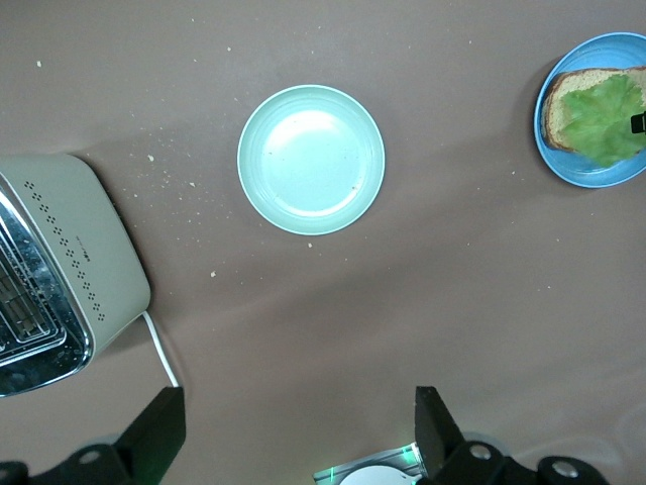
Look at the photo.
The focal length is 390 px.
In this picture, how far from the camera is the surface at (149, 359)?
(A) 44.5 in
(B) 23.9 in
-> B
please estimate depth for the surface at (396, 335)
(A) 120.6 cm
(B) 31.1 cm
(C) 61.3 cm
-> C
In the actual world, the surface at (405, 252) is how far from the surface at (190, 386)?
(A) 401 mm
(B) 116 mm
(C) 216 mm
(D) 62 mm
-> A
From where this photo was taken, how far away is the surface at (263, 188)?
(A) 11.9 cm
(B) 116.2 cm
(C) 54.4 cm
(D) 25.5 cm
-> C
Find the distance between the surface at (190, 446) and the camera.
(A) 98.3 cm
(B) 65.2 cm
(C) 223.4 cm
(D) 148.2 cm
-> B
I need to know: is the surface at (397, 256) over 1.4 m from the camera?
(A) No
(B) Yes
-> A
